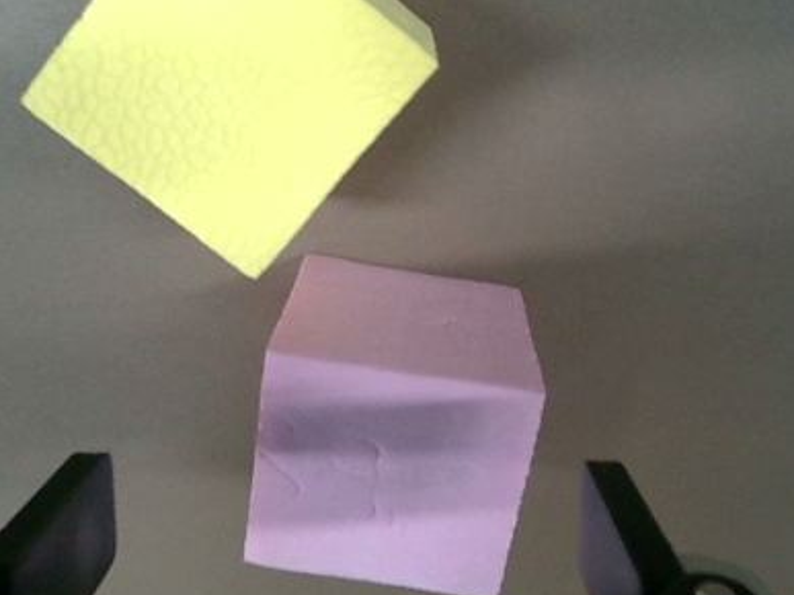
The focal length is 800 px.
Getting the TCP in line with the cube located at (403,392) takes 11 mm right and 18 mm up.
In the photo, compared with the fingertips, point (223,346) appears higher.
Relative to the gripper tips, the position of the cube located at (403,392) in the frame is higher.
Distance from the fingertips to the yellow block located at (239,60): 92 mm.
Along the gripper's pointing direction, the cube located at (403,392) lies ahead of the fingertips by 15 mm.
